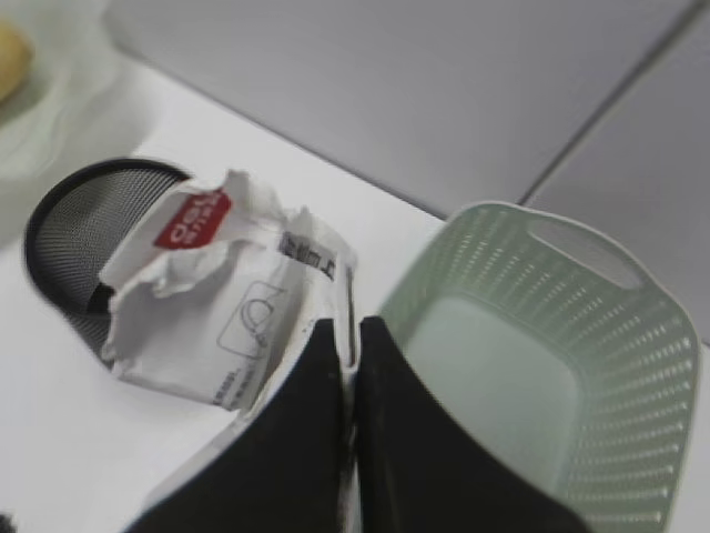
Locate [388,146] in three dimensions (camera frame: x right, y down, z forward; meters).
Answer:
(0.021, -0.067, 0.364)

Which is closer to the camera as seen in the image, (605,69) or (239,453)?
(239,453)

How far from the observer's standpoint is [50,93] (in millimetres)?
380

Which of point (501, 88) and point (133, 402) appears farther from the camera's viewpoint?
point (133, 402)

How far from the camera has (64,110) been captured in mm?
377

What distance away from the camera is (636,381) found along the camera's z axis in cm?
29.8

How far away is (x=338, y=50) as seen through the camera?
1.062 feet

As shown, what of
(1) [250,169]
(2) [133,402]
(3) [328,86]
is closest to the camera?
(2) [133,402]

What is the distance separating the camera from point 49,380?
1.006 feet

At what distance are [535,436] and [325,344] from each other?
0.873 feet

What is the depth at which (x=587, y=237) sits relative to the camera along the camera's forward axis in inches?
11.04

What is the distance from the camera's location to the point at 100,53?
39.8 cm

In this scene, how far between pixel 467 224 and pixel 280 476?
25.2 centimetres

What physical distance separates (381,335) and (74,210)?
0.205 metres

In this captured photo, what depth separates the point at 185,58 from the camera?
40.0cm

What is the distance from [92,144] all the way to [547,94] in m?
0.295

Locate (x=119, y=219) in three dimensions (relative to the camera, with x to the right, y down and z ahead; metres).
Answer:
(-0.115, -0.013, 0.265)
